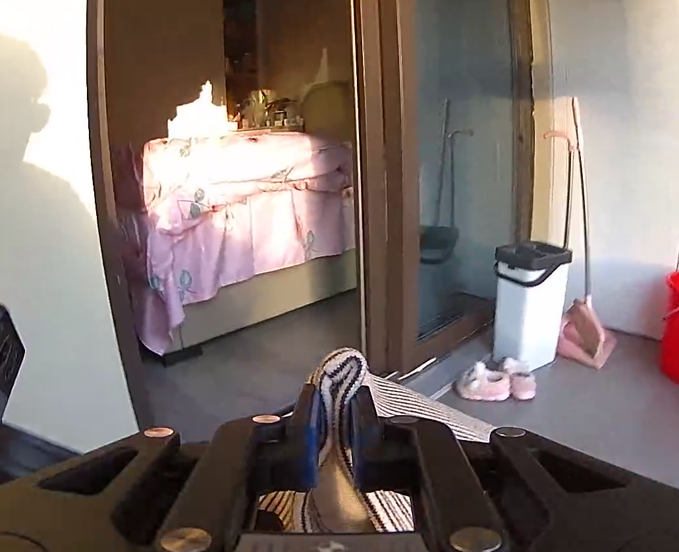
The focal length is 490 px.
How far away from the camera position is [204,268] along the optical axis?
58.83 inches

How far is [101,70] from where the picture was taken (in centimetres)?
63.2

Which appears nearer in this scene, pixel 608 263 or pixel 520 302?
pixel 520 302

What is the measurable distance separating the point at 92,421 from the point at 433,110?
1636 mm

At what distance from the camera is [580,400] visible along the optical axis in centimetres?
127.7

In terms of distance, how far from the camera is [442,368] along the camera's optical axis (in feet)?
4.845

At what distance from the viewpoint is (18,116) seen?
1.701ft

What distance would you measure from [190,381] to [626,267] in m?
1.573

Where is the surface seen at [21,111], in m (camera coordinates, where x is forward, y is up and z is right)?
(0.521, 0.217, -0.415)

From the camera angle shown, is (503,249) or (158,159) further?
(503,249)

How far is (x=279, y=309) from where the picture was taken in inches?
70.67

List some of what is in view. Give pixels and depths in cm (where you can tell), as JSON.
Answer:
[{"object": "striped garment", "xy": [346, 368]}, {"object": "bedroom doorway", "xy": [234, 203], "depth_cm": 150.8}]

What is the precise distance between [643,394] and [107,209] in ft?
4.810

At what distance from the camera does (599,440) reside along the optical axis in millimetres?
1091

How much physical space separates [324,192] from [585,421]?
45.16 inches

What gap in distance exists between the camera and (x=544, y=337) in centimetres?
145.4

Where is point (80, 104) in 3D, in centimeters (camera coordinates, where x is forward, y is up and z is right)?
(58.2, 23.8, -35.6)

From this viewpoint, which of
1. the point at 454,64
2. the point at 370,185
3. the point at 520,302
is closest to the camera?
the point at 370,185
